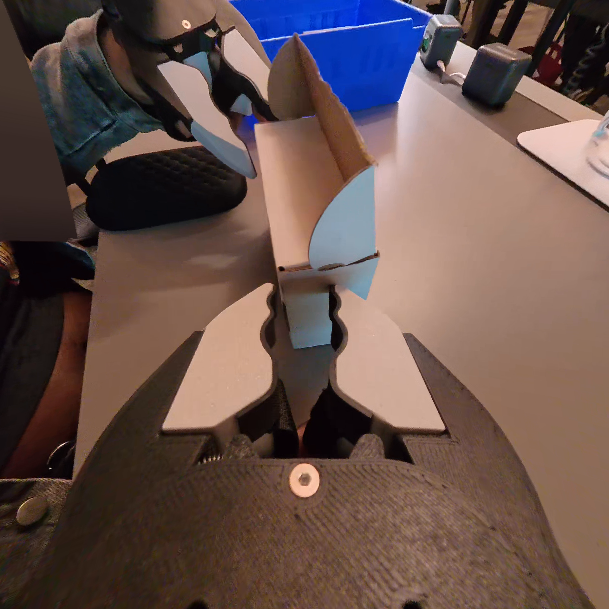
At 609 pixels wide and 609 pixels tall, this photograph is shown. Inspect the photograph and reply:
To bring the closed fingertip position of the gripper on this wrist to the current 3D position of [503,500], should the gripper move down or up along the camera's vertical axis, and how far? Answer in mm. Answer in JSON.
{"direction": "down", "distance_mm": 47}

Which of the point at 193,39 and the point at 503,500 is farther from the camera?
the point at 193,39

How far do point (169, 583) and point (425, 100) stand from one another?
615 mm

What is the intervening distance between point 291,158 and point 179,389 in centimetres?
15.9

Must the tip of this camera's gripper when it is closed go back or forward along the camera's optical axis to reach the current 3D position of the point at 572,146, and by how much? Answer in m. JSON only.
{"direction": "forward", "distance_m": 0.215}

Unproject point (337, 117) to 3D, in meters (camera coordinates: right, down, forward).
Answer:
(0.016, -0.093, 0.127)

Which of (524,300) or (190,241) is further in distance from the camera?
(190,241)

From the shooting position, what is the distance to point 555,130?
38.3 cm

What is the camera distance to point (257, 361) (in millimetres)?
81

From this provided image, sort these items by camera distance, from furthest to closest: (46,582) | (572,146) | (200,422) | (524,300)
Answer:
1. (572,146)
2. (524,300)
3. (200,422)
4. (46,582)

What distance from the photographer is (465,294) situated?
0.242m

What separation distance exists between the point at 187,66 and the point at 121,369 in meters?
0.237

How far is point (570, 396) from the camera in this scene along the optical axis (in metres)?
0.193

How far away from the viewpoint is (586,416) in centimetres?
18.6

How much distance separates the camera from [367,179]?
0.094 metres

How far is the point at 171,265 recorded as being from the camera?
265mm

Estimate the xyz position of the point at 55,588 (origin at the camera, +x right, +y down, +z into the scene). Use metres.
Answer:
(-0.039, 0.045, 0.040)

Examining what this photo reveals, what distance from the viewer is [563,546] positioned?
151 millimetres

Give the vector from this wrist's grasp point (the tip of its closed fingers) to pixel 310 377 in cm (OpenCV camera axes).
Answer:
(0.5, 6.7, 5.9)

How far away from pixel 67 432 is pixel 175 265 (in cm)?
17.6

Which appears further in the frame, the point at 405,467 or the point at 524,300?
the point at 524,300

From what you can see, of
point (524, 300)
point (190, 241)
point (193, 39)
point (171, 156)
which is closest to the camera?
point (193, 39)

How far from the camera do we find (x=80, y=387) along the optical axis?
0.781 feet

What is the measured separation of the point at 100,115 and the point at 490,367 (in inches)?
16.92

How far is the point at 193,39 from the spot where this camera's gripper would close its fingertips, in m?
0.215

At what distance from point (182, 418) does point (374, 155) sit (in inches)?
15.96

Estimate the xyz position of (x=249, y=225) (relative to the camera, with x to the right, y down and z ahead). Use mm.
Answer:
(-63, -90, 294)
